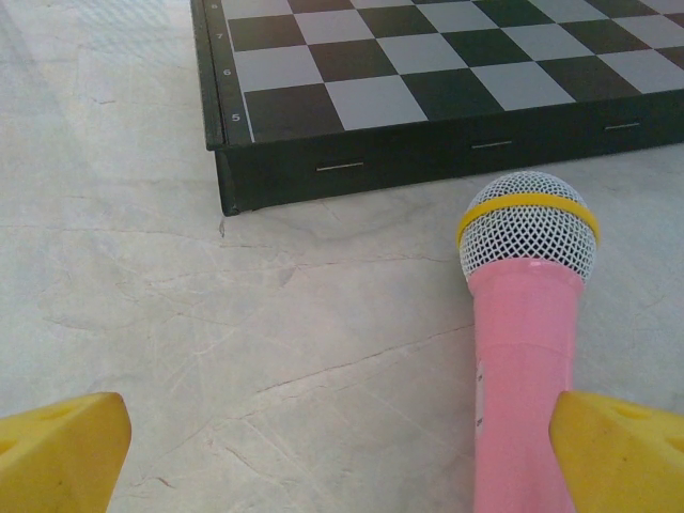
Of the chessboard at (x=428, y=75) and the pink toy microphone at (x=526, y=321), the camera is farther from the chessboard.
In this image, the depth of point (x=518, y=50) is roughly 24 centimetres.
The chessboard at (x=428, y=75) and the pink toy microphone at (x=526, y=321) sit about 14 centimetres from each other.
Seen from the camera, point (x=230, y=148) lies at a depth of 18 centimetres.
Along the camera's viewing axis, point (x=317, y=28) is 24 centimetres out.
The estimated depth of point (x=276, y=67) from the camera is 22 centimetres.
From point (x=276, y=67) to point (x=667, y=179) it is 23 centimetres.
